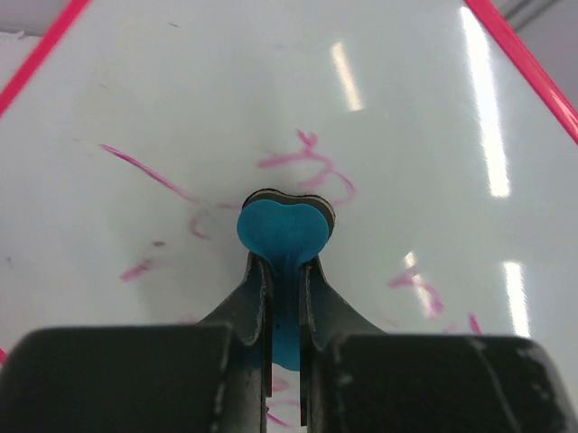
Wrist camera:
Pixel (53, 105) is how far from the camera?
0.162 metres
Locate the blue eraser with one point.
(283, 231)
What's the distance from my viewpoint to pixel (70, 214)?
0.170 metres
